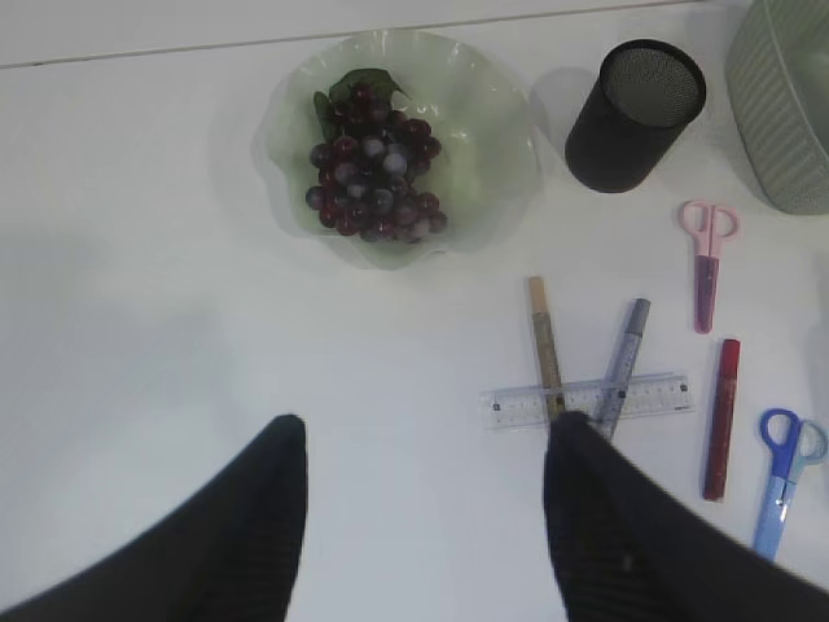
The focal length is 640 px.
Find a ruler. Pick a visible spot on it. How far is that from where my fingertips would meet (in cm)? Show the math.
Where the fingertips would meet: pixel (427, 457), depth ≈ 12.0 cm
Ruler: pixel (508, 408), depth ≈ 49.7 cm
Forward = object depth - fingertip depth = 49.7 - 12.0 = 37.7 cm
Right of the fingertips ≈ 7.0 cm
Down from the fingertips ≈ 6.1 cm
Distance = √(forward² + right² + down²) = √(37.7² + 7.0² + 6.1²) = 38.8 cm
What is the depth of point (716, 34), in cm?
63.8
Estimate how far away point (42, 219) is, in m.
0.533
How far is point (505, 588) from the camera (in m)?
0.456
